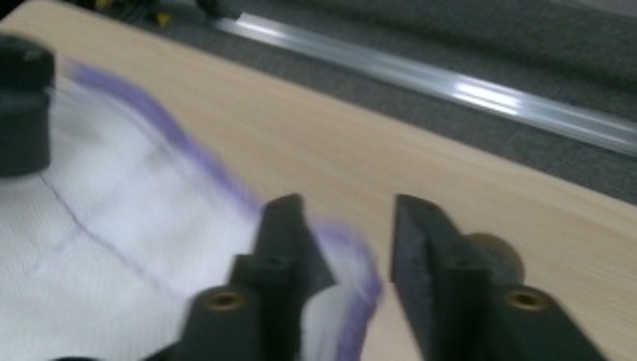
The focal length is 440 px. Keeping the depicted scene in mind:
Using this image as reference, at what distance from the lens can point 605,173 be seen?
97.2 centimetres

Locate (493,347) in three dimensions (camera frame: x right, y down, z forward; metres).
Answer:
(0.026, 0.025, 0.064)

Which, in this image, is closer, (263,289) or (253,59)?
(263,289)

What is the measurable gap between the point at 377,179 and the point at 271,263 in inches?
10.13

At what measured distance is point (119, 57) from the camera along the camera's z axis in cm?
43.9

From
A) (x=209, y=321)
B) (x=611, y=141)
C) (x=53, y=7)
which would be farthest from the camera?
(x=611, y=141)

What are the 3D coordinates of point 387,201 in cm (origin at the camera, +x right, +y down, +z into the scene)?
(5.0, 1.5, 31.5)

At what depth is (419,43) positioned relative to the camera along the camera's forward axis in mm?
1245

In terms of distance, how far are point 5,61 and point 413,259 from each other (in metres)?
0.151

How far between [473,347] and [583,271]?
0.243 meters

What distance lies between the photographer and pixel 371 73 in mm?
1214

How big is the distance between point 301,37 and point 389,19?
26.6 cm

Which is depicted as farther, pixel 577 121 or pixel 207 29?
pixel 207 29

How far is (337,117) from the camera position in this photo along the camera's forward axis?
0.361 m

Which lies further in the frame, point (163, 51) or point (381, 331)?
point (163, 51)

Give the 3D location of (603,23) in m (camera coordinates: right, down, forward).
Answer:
(0.756, -0.416, 1.186)

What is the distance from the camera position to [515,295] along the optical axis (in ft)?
0.224

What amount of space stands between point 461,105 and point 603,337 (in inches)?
36.58

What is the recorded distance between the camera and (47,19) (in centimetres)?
49.1

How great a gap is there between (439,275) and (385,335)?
0.688ft

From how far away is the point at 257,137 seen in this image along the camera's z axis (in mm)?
362

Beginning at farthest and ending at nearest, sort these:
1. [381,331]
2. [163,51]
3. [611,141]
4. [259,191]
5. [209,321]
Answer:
[611,141] > [163,51] > [259,191] > [381,331] > [209,321]

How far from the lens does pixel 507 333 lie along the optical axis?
0.197 ft
